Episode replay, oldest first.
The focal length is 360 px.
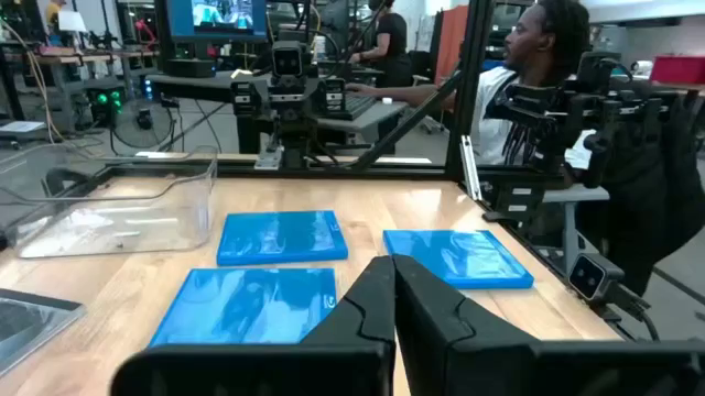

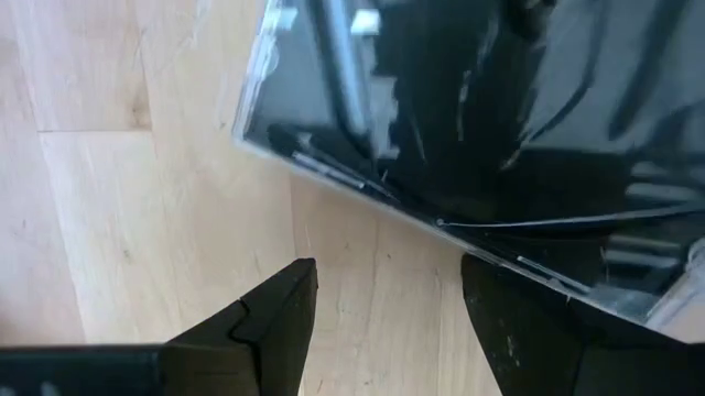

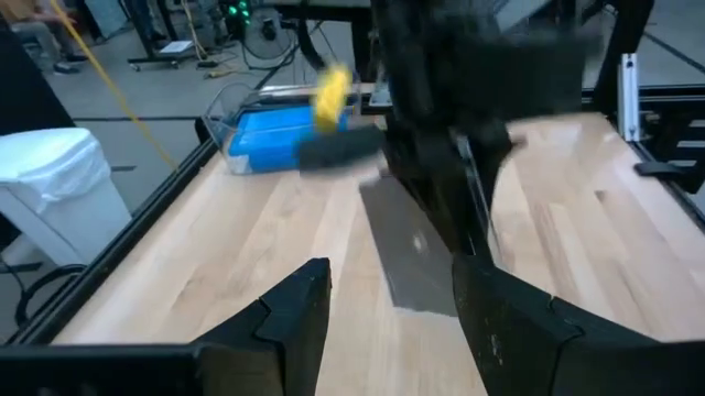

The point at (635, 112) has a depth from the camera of sixty centimetres.
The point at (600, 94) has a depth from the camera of sixty-seven centimetres.
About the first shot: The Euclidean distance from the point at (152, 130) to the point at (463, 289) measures three hundred eighty-three centimetres.
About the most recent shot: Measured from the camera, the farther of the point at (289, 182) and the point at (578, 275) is the point at (289, 182).
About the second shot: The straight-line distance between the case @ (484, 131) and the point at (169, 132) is nine centimetres.
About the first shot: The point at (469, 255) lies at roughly forty-nine centimetres from the camera.
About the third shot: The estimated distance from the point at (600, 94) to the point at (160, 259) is eighty centimetres.
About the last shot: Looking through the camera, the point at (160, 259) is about forty-seven centimetres away.
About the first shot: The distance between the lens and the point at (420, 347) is eight centimetres.
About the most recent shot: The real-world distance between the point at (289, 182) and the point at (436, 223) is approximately forty centimetres.
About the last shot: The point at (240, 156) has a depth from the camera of sixty centimetres.
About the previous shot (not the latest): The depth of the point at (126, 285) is twelve centimetres.
